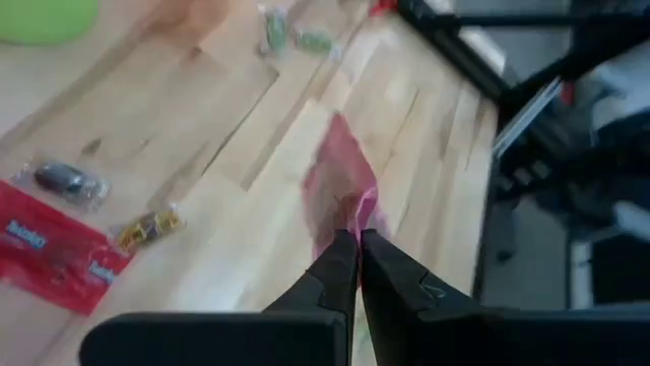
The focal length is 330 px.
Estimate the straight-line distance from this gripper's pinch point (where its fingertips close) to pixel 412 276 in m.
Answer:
0.038

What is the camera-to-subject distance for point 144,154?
0.291 metres

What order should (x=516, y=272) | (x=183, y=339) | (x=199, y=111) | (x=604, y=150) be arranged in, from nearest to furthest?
(x=183, y=339) → (x=199, y=111) → (x=604, y=150) → (x=516, y=272)

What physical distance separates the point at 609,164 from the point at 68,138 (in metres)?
0.879

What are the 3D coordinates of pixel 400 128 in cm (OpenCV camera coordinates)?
(10.6, -8.4, 47.9)

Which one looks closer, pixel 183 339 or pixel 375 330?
pixel 183 339

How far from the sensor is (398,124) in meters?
0.480

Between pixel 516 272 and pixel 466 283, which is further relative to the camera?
pixel 516 272

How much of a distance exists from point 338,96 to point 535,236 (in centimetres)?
211.7

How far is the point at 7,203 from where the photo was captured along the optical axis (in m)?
0.231

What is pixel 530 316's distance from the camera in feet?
0.116

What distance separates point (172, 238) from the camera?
281 millimetres

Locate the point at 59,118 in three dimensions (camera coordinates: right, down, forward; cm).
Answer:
(-22.1, -5.6, 26.7)

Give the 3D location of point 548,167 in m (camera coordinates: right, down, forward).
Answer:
(0.474, -0.041, 0.699)

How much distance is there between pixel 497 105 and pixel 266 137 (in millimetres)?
506

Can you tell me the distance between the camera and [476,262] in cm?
46.5

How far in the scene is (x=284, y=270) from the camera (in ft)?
1.054

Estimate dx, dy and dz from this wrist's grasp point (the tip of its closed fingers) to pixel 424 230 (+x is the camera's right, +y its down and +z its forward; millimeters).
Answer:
(117, 39, 325)

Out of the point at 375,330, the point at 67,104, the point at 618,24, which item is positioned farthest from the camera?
the point at 618,24

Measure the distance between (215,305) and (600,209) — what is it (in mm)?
1489

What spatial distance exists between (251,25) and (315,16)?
11.0 cm

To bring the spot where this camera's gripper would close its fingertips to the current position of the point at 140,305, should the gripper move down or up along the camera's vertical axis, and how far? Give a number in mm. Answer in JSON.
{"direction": "down", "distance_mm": 74}

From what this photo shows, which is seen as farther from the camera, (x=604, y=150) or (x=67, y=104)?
(x=604, y=150)

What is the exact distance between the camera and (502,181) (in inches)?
30.27

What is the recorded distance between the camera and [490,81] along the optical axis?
2.098 feet

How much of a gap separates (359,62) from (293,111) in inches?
6.15

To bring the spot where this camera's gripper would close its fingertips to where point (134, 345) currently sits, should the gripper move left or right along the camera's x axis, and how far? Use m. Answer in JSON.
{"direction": "left", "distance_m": 0.031}
